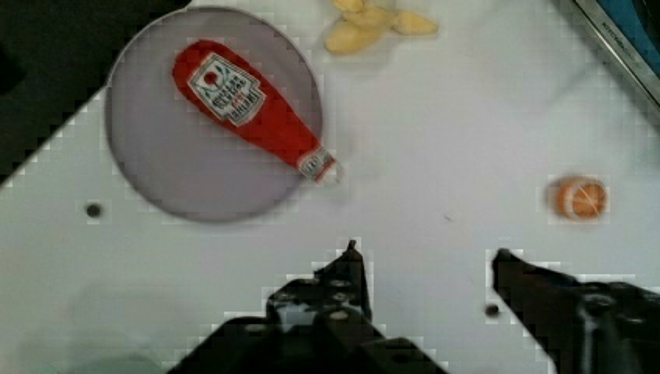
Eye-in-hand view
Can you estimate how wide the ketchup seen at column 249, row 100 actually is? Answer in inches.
2.4 in
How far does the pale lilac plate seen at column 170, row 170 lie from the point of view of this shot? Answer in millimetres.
512 mm
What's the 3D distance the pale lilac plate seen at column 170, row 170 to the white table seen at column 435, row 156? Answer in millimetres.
295 mm
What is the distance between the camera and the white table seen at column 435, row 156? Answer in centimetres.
55.6 cm
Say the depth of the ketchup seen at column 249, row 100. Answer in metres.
0.484 m
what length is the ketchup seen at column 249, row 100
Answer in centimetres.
20.3 cm
